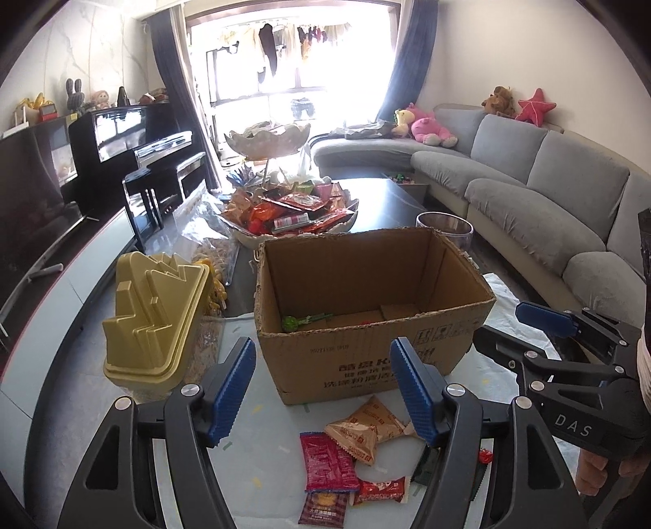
How far is point column 378, row 71 from where the picture was taken, in mm? Approx. 2525 mm.
Less than 440 mm from the camera: is that where point column 403, row 232 is? Reply YES or NO. YES.
Quick one: depth of point column 306, row 356, in mm? Approx. 207 mm.
Can you tell if point column 488, row 292 is more than 290 mm away from the camera? Reply YES or NO. NO.
